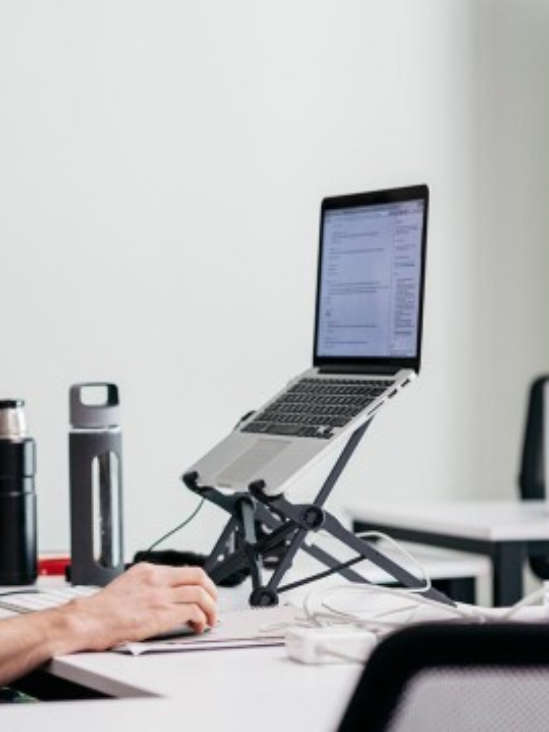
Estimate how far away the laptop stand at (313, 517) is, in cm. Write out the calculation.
Edge pixels: (183, 475), (450, 602)
Actual size: about 40.1 cm
Size in the image = sqrt((450 - 183)^2 + (602 - 475)^2) = 296 px
Focal length: about 1640 px
Distance from the camera = focal length * actual size / size in the image = 1640 * 40.1 / 296 = 222.2 cm
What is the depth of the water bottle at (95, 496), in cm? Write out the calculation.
Edge pixels: (98, 381), (95, 586)
Actual size: about 30.7 cm
Size in the image = sqrt((98 - 95)^2 + (586 - 381)^2) = 205 px
Distance from the camera = focal length * actual size / size in the image = 1640 * 30.7 / 205 = 245.6 cm
